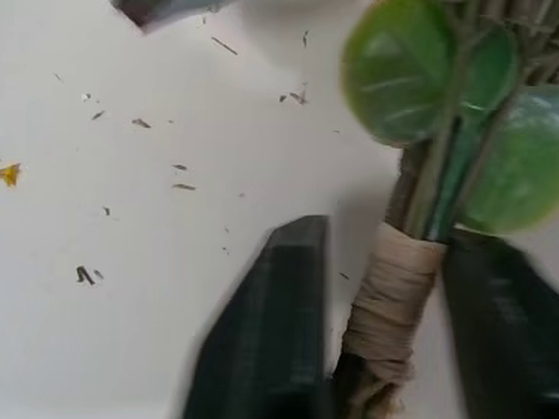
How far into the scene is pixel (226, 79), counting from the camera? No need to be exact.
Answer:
0.14 m
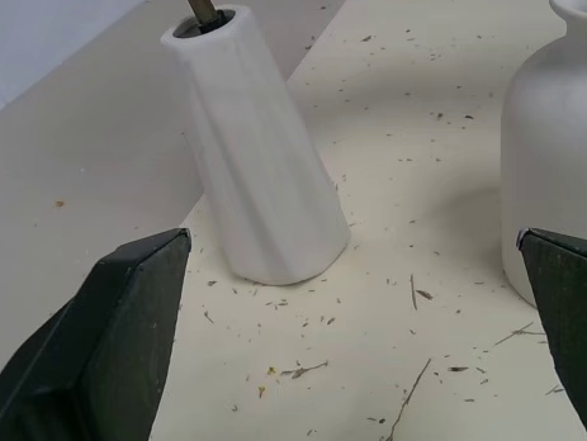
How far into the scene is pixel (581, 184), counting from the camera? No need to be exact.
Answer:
0.16 m
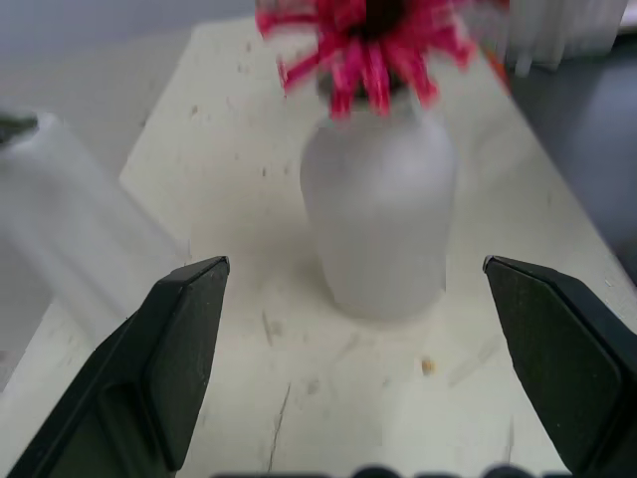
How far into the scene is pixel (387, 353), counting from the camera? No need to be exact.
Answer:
0.20 m
